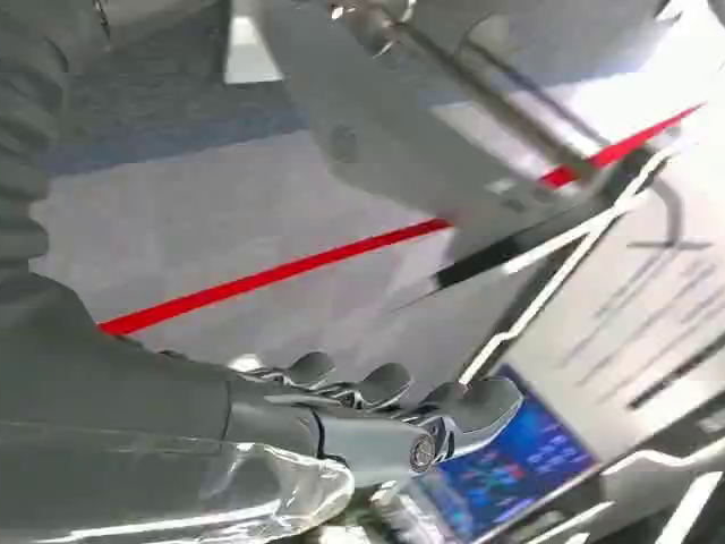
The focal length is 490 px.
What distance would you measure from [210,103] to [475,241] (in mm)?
957

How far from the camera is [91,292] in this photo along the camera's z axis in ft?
5.419

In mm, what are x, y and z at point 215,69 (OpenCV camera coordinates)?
(-413, -571, 1390)

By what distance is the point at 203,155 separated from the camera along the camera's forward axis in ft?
5.134

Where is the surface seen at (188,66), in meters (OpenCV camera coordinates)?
(-0.469, -0.556, 1.330)

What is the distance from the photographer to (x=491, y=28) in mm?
2074

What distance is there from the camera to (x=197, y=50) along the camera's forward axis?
1.317m

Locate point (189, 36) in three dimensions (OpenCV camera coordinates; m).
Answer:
(-0.447, -0.610, 1.277)

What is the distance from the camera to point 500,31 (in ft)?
6.985

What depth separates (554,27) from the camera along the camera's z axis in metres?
2.403

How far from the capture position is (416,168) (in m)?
1.012

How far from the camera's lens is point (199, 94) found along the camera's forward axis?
4.638 feet

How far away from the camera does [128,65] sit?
4.019ft
